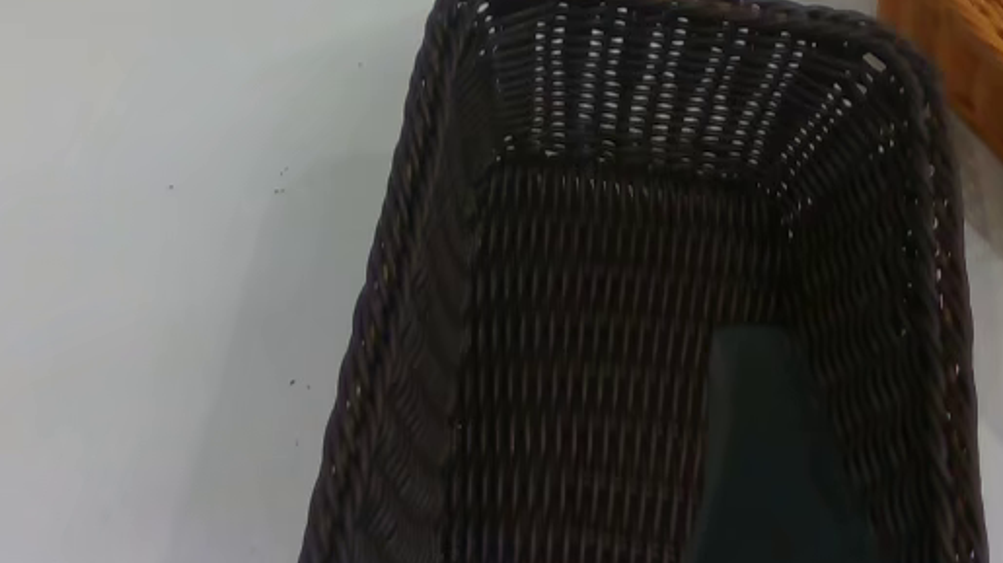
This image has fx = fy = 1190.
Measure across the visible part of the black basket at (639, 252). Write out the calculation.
Real size ≈ 20.8 cm
Opposite edges: (367, 281), (966, 281)
Size in the image = 966 − 367 = 599 px
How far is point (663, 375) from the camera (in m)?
0.482
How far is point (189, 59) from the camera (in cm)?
57.9
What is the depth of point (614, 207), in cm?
52.8
